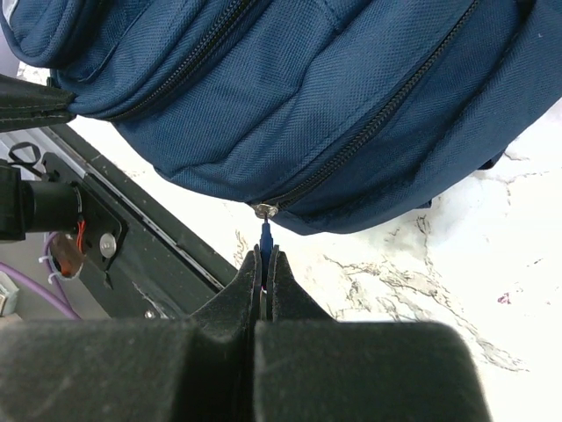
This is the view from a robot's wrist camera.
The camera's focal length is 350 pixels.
If you stretched a string from the spot at pixel column 95, row 304 straight to the student bag near column 334, row 98, how long would it be, in centimeters?
Answer:
~43.3 cm
The student bag near column 334, row 98 is how far from the camera, in centimeters?
Answer:
~11.9 cm
Does the camera see the spot at pixel column 451, row 57 from a shorter distance than the spot at pixel column 104, row 287?
Answer:
Yes
Could you estimate how far the spot at pixel column 63, row 198 is from the camera, in centimeters?
Answer:
~41.5 cm
